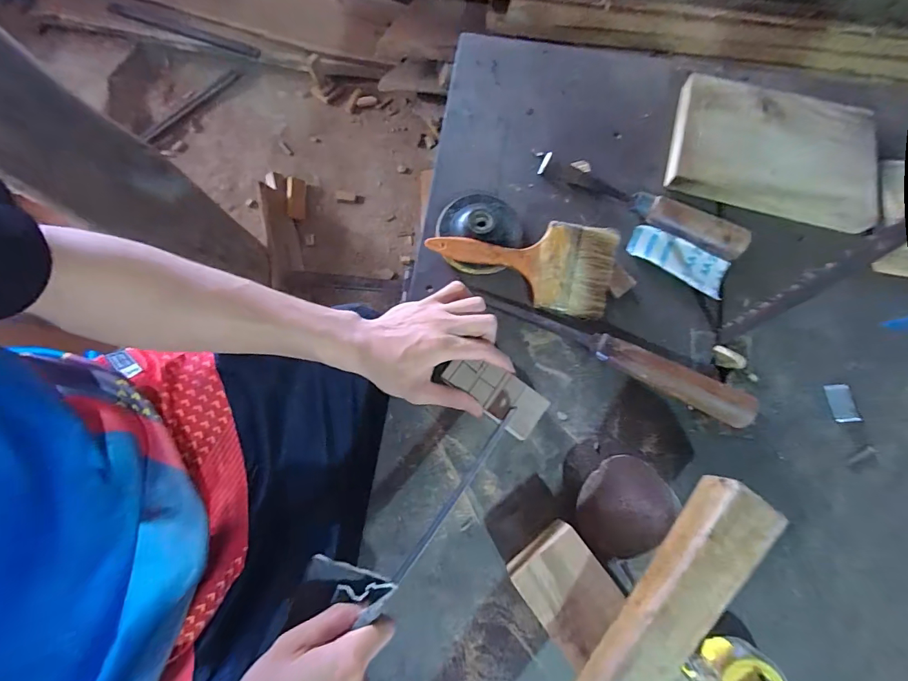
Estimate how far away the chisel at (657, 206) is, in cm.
43.6
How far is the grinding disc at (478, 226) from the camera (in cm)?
43.0
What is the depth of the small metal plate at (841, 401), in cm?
40.2
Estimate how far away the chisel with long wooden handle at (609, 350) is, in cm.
39.8
